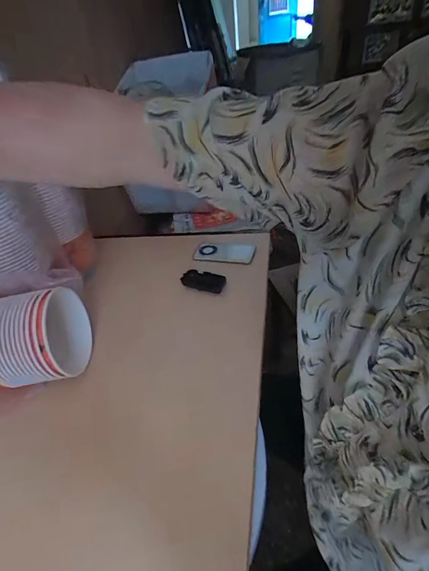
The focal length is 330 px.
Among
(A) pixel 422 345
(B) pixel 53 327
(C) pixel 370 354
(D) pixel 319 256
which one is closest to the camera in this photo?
(A) pixel 422 345

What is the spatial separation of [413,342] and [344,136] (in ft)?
0.499

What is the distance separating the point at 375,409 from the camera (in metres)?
0.268

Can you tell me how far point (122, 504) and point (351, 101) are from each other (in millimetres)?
540

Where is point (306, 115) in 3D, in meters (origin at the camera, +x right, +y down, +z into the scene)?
(0.069, -0.126, 0.243)

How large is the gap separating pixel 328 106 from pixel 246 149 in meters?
0.065

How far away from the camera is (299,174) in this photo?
25.8 cm

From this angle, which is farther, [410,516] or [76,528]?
[76,528]

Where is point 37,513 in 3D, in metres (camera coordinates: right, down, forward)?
(-0.231, 0.299, 0.428)

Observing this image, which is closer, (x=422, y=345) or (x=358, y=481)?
(x=422, y=345)

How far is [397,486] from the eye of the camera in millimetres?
246

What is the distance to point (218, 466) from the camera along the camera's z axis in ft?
1.657

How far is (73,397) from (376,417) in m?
0.455

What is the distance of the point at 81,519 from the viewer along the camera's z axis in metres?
0.436

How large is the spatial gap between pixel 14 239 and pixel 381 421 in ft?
2.191

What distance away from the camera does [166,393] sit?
1.806 ft

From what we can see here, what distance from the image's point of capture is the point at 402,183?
0.219m

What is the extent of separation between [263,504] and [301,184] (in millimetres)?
451

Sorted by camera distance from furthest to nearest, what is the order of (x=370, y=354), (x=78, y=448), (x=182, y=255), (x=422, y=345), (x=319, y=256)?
1. (x=182, y=255)
2. (x=78, y=448)
3. (x=319, y=256)
4. (x=370, y=354)
5. (x=422, y=345)

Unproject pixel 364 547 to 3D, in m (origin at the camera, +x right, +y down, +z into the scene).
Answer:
(0.176, 0.308, 0.384)

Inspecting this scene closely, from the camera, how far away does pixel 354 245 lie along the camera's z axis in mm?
257

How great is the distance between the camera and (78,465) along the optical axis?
468mm
